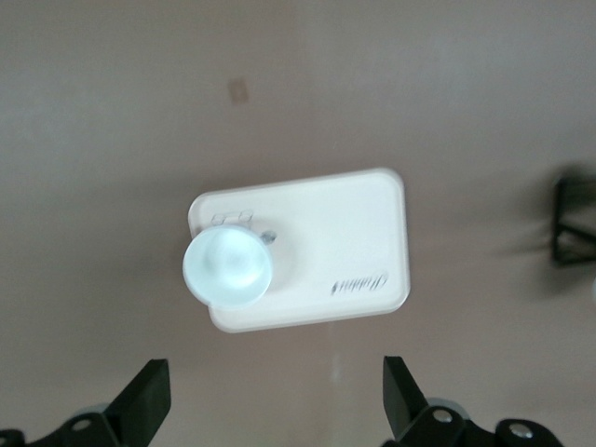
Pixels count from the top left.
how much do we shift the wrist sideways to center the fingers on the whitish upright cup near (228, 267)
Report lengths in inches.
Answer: Close to 3.8 in left.
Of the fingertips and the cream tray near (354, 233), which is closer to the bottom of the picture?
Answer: The fingertips are closer to the bottom edge than the cream tray near (354, 233).
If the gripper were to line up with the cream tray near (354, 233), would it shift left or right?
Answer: Confirmed: right.
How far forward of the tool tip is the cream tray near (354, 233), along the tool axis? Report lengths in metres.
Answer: Approx. 0.373 m.
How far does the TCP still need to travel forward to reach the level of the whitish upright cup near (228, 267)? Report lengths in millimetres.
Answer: The whitish upright cup near (228, 267): 365 mm.
